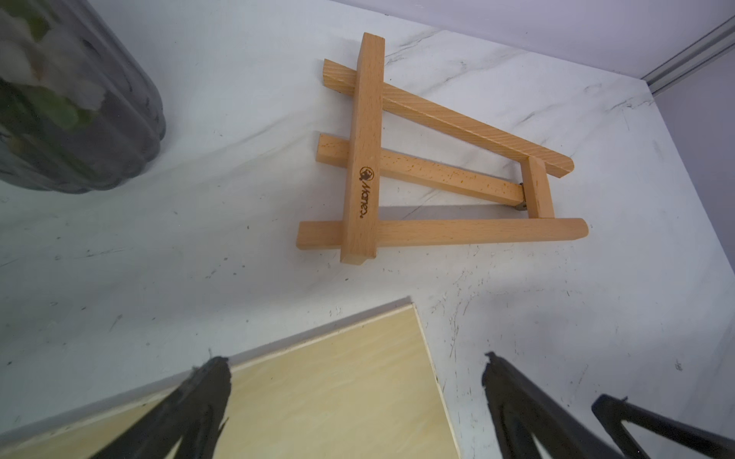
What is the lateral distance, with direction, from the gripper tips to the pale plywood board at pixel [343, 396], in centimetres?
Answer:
1.4 to the left
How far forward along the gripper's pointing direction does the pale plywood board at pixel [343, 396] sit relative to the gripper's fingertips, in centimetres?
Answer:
5.0
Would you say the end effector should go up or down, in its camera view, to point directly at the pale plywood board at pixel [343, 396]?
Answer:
down
